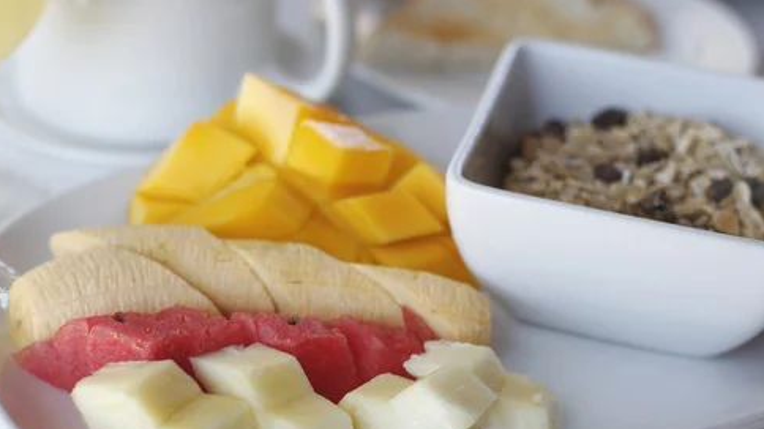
Question: Does the granola cereal or the watermelon slice seen at (213,333) sit farther from the camera?
Answer: the granola cereal

Question: Give me the direct distance from the granola cereal seen at (655,171) to the banana slice seen at (180,261).
Answer: 17.3 cm

Question: Work out how far the diced mango seen at (251,208) is from the spot at pixel (403,352).
Answer: 8.5 cm

Question: What's the length of the vector from the watermelon slice seen at (213,333) to the square white bowl seen at (621,246)?
Answer: 12.9 cm

Question: Between the square white bowl and the spot at pixel (183,59), which is at greater depth?
Answer: the spot at pixel (183,59)

Question: Let me know whether the diced mango seen at (251,208) is farther from the camera than 100 cm.
Answer: no

